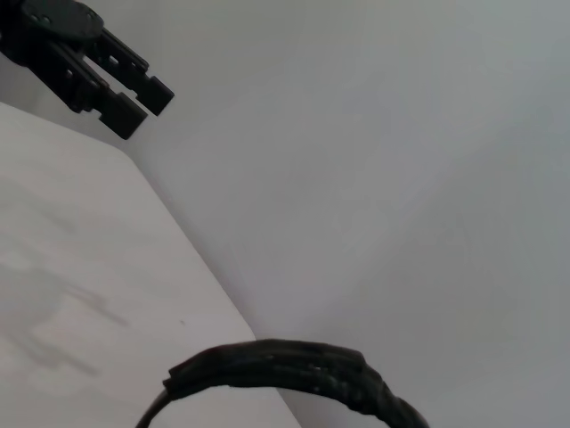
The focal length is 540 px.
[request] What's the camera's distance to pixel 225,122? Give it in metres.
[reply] About 0.677 m from the camera.
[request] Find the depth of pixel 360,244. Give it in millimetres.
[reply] About 518 mm.
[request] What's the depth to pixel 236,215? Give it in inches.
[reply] I'd say 24.8 in.
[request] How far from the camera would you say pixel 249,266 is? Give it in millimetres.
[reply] Around 598 mm.
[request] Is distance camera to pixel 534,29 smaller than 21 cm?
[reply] no
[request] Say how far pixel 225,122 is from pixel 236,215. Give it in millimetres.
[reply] About 127 mm.
